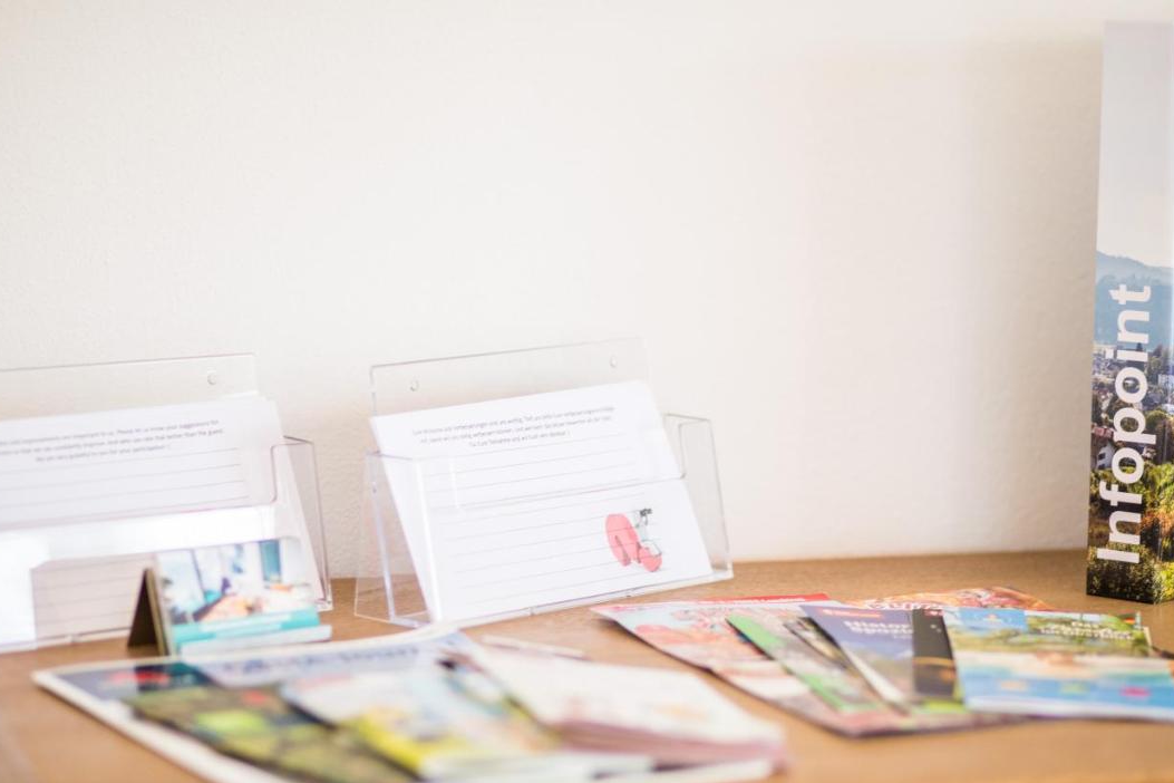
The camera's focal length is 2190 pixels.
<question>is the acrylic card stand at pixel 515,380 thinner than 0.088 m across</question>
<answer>no</answer>
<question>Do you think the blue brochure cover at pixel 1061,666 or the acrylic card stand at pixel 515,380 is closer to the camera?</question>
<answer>blue brochure cover</answer>
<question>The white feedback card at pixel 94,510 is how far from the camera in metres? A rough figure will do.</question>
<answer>1.2</answer>
